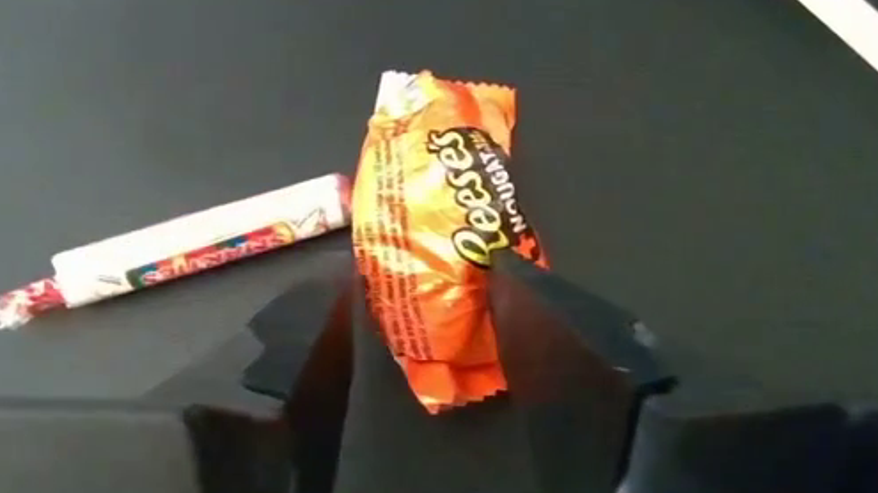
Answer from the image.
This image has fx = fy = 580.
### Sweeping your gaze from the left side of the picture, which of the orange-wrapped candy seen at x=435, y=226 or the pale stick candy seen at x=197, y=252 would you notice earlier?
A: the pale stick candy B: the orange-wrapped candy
A

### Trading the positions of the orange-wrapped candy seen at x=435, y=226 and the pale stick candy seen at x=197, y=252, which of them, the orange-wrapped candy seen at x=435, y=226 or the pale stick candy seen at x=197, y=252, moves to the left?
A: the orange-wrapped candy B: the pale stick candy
A

